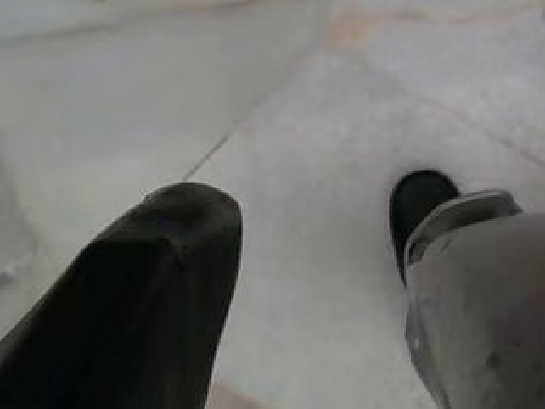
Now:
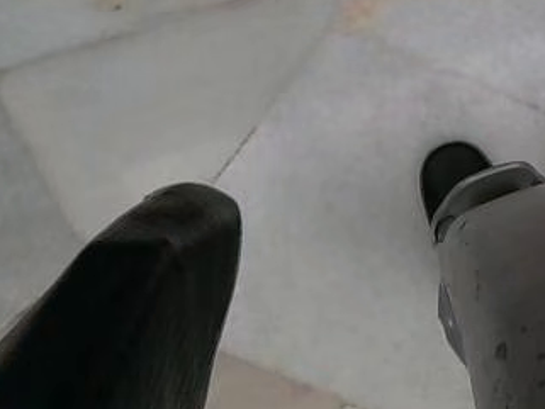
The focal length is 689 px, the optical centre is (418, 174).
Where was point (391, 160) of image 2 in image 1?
[362, 182]
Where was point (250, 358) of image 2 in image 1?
hidden
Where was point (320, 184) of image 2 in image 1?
[288, 198]
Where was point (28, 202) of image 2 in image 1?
out of view
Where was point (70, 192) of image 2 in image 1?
[27, 181]
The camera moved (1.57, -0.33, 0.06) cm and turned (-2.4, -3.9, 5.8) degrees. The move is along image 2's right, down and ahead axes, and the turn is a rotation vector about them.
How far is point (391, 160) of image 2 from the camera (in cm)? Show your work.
Match in image 1: (362, 182)
Lens distortion: small
With the camera's turn undone = (362, 182) rotated by (2.4, 3.9, -5.8) degrees = (409, 156)
Parallax in x = 409 - 391 = 18 px
Pixels from centre = 409 - 418 = -9 px
Depth = (focal length × move right - pixels from centre × move ahead) / parallax = (689 × 1.57 - (-9) × 0.06) / 18 = (1081.73 - (-0.54)) / 18 = 1082.27 / 18 = 60.1 cm
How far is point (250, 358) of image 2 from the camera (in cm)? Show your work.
Match in image 1: hidden, so can't triangulate
Depth by eye ≈ 63.1 cm
